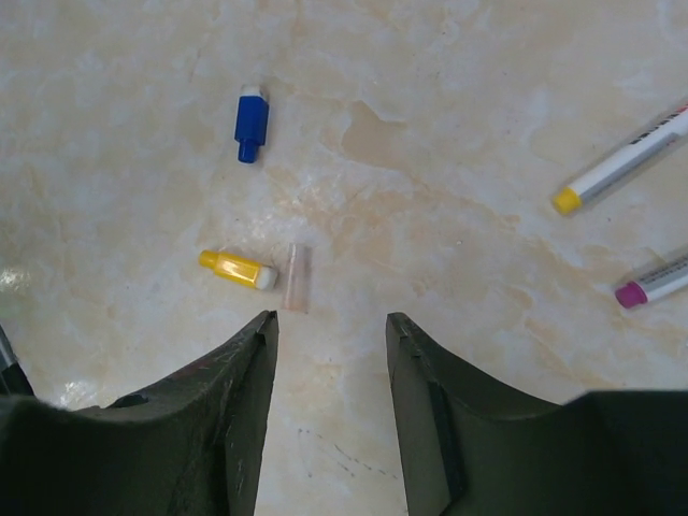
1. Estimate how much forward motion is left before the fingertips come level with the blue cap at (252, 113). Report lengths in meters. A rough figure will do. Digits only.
0.12
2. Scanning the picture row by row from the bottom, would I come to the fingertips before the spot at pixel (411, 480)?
No.
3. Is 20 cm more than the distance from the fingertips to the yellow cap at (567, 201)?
Yes.
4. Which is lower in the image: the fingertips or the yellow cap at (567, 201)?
The fingertips.
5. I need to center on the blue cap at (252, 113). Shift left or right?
left
